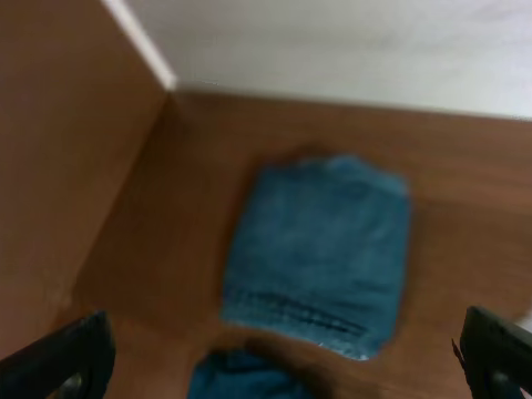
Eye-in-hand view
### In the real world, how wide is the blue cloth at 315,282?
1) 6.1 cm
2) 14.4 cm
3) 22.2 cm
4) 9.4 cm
3

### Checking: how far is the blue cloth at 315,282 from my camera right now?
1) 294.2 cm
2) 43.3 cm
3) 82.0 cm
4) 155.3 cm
2

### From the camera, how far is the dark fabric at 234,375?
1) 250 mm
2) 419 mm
2

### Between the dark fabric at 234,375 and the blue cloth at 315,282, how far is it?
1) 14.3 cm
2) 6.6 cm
1

